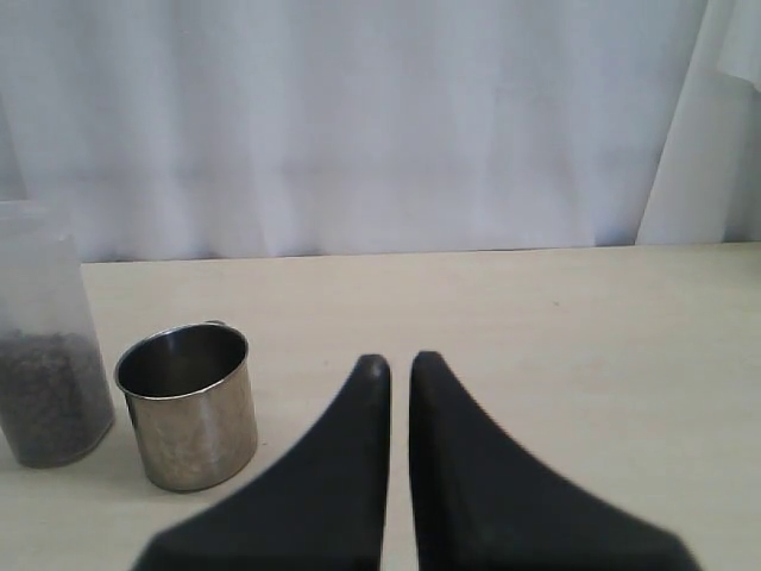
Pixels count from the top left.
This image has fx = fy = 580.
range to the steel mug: 44.1 cm
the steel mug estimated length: 11.3 cm
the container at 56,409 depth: 40.1 cm
